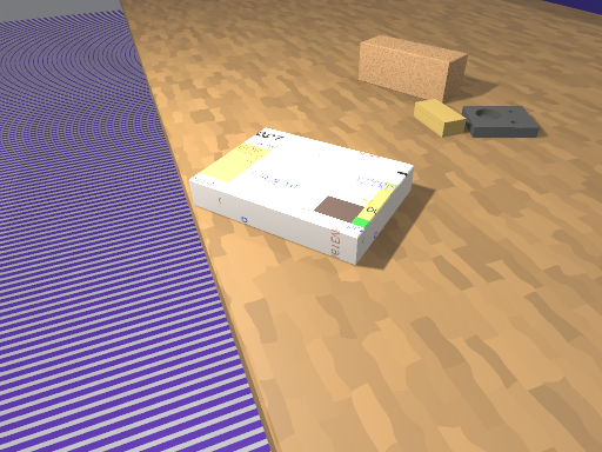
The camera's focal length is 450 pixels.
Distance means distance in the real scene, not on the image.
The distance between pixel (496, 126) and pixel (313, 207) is 0.231 m.
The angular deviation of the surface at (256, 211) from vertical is 0 degrees.
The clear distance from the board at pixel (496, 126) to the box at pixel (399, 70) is 0.032 m.
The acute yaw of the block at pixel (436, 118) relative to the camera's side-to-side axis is 71 degrees.
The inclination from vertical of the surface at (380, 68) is 0 degrees.
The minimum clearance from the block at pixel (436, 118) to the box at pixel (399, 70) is 0.024 m.
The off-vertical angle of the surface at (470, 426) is 90 degrees.
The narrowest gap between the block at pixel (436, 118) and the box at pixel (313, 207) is 0.105 m.
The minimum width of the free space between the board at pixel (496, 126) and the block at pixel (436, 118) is 0.007 m.
